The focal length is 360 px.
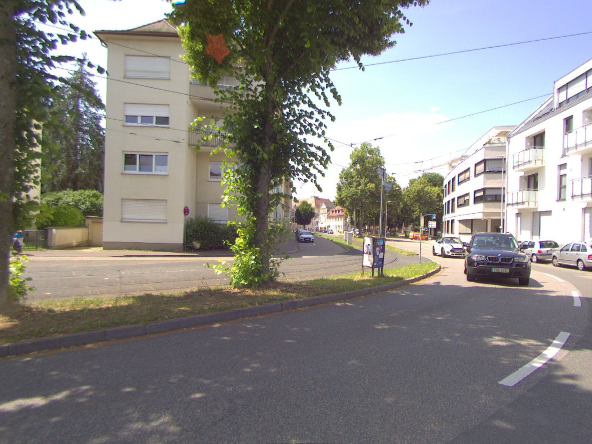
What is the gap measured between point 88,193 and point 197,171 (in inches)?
656

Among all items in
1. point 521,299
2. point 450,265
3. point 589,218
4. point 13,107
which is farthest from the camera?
point 589,218

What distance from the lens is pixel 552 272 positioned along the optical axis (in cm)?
1460

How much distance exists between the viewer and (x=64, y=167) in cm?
3907

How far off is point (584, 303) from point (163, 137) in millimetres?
23167

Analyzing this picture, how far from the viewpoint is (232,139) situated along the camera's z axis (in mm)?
8886

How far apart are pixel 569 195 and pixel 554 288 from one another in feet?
54.3

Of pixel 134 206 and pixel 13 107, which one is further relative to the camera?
pixel 134 206

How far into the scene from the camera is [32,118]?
5.68 metres

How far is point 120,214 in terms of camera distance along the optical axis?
78.9 feet

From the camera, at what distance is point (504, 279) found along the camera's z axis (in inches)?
457

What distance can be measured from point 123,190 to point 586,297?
24.1 m

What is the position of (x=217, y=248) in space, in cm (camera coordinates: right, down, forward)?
(-537, 171, 2490)

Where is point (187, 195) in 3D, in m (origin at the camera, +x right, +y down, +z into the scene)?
(-7.44, -1.75, 25.13)

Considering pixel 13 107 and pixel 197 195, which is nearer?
pixel 13 107

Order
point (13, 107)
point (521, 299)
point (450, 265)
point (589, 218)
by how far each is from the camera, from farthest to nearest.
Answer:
point (589, 218) → point (450, 265) → point (521, 299) → point (13, 107)

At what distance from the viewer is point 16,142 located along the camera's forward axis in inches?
222

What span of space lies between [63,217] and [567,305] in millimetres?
32038

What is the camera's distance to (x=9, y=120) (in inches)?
217

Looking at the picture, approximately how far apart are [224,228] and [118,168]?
7662 mm

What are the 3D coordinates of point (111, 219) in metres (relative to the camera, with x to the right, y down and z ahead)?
(-11.99, -0.14, 23.96)

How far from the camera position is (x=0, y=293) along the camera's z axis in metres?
5.58

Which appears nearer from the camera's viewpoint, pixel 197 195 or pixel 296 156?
pixel 296 156
